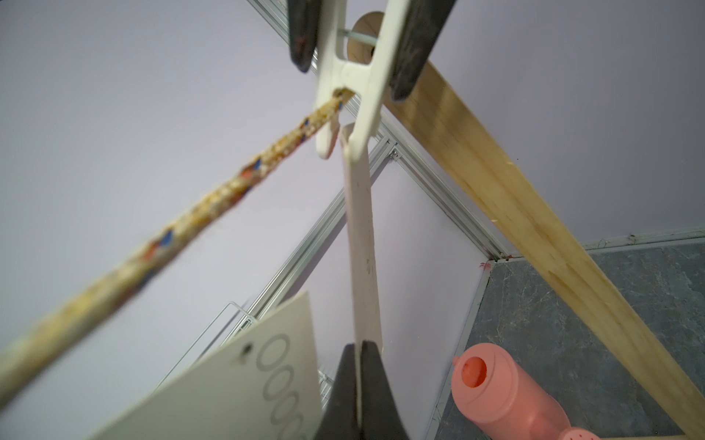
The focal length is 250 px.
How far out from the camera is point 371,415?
62mm

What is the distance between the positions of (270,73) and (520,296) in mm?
646

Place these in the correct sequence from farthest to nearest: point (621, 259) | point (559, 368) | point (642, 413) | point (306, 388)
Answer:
point (621, 259) → point (559, 368) → point (642, 413) → point (306, 388)

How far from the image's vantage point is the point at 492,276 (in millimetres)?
591

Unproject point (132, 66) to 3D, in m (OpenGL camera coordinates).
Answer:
(-0.354, 0.224, -0.392)

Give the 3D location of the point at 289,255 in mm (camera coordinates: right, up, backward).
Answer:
(-115, -63, -432)

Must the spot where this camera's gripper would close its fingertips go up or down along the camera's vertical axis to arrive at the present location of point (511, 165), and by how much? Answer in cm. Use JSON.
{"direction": "up", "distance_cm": 7.4}

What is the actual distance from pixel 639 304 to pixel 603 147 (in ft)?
0.701

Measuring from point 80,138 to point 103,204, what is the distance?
9.4 cm

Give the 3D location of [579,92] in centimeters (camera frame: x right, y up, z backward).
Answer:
(30.0, 15.6, -33.1)

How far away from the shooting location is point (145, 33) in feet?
1.338

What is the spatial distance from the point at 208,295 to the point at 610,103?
23.90 inches

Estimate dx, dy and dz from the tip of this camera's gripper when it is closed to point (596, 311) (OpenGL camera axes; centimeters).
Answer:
(15.6, -0.7, -6.5)

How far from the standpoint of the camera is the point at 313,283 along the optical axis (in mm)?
443

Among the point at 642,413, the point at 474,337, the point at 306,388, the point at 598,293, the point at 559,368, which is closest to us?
the point at 306,388

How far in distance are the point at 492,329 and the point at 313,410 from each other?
54.5cm

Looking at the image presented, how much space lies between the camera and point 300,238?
1.465 ft

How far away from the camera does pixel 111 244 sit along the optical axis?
33.7cm

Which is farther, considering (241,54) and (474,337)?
(474,337)

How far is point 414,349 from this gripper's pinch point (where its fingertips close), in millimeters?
460

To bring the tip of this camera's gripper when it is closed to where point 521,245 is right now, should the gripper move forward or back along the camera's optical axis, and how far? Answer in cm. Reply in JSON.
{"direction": "forward", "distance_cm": 4.7}

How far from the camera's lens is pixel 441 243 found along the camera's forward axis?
0.581 m

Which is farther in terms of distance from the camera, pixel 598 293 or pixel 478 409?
pixel 478 409

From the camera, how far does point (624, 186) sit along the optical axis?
0.372 metres

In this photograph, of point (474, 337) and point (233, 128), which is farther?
point (474, 337)

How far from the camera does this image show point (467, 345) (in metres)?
0.517

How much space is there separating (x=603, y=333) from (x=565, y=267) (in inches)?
2.76
